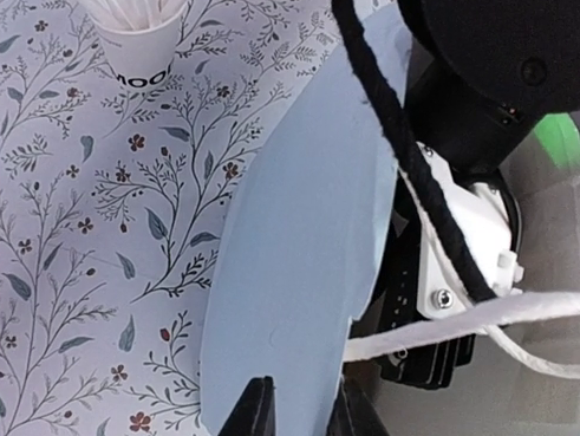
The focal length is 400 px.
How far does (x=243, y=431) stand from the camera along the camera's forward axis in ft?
0.225

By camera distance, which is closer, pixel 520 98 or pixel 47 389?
pixel 520 98

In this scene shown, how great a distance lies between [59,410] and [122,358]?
7.8 centimetres

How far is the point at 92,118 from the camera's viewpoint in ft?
1.170

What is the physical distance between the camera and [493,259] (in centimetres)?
13.6

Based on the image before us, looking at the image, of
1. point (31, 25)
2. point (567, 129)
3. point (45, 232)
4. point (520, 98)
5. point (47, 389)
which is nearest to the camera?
point (520, 98)

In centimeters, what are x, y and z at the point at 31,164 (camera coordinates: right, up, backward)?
(-24.8, 4.7, -32.9)

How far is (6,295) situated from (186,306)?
168mm

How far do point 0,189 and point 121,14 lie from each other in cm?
20.4

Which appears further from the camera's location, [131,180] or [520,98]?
[131,180]

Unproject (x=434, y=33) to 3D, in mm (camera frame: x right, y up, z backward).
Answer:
(35, 44, -86)

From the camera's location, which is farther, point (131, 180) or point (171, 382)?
point (131, 180)

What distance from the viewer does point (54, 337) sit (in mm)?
299

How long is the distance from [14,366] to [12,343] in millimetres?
21

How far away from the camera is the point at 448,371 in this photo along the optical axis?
130 millimetres

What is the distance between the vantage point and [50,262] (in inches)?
12.36

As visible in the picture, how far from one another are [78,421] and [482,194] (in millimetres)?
347

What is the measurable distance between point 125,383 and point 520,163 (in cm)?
33.8

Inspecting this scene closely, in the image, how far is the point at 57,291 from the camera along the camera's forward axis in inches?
12.22

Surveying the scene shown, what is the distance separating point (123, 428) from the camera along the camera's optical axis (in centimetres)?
29.5

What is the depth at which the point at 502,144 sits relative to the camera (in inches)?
5.96

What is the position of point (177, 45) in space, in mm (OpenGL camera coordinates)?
(-125, 187, -402)

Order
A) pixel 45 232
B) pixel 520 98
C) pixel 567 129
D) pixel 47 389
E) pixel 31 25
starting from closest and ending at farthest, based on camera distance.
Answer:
pixel 520 98 < pixel 567 129 < pixel 47 389 < pixel 45 232 < pixel 31 25
